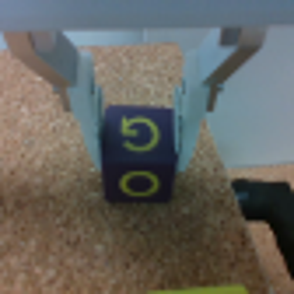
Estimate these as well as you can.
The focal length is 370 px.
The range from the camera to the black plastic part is 10.6 in.
